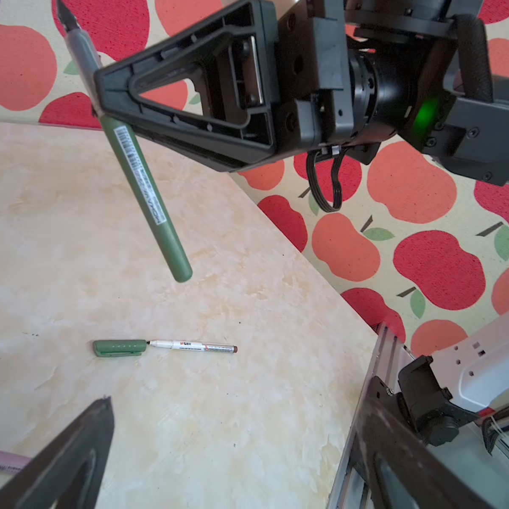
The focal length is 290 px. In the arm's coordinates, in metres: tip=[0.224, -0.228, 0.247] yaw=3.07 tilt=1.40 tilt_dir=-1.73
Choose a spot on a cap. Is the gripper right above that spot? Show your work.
Cap: pixel (120, 348)
Spot straight below the gripper: below the image
Error right in the image: about -0.021 m
Error up in the image: about 0.152 m
Image right, in the arm's axes = (cos(yaw), sin(yaw)) = (cos(3.07), sin(3.07)) = (-0.997, 0.072)
Image up, in the arm's axes = (-sin(yaw), cos(yaw)) = (-0.072, -0.997)
Move = error right * image right + error up * image up = -0.021 * (-0.997, 0.072) + 0.152 * (-0.072, -0.997) = (0.010, -0.153) m
Goal = tip + move = (0.224, -0.228) + (0.010, -0.153) = (0.234, -0.381) m
Distance to move = sqrt(0.010^2 + (-0.153)^2) = 0.153 m
Lined up (within 0.02 m)? 0.153 >= 0.02, so no
